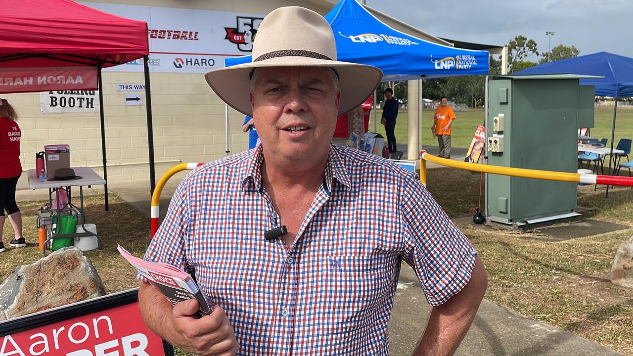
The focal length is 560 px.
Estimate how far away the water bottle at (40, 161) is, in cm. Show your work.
Edges: (39, 151), (39, 174)
True size ≈ 30.8 cm
Size in pixels = 174 − 151 = 23 px
Depth = focal length × true size ÷ size in pixels = 560 × 30.8 ÷ 23 = 749.9 cm
